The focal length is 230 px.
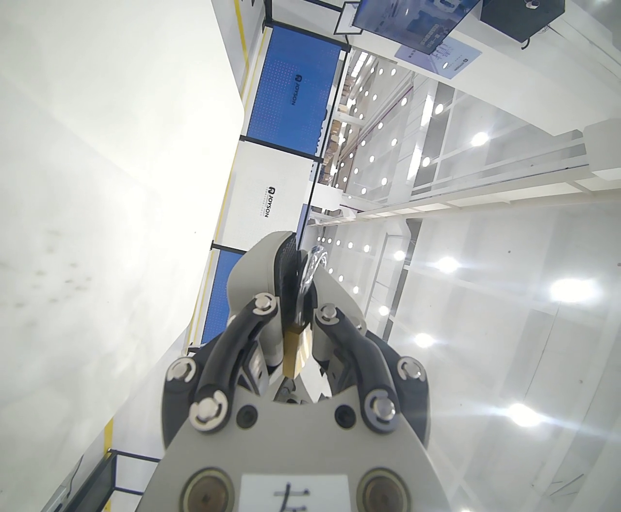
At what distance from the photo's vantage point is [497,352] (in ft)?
19.064

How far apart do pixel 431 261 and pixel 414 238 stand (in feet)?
4.390

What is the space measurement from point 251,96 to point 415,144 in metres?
8.622

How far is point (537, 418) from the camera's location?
183.72 inches

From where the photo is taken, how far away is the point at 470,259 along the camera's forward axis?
7224 millimetres

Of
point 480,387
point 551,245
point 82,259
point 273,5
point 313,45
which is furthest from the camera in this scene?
point 480,387

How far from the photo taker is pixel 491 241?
22.029 ft

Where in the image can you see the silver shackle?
(311, 270)

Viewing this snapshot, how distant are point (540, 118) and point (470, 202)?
4.716 meters

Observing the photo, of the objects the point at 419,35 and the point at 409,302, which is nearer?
the point at 419,35

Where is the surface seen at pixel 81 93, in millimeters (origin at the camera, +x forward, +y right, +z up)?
(144, -151, 112)

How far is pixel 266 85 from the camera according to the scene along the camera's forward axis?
2.744 metres

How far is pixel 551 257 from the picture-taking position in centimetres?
521.1

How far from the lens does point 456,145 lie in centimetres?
793.7

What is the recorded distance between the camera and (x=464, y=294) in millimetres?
7075

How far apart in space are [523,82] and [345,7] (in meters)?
2.318

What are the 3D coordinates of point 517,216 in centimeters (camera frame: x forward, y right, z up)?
(612.4, 599.4, 112.2)

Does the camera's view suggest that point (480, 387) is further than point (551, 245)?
Yes
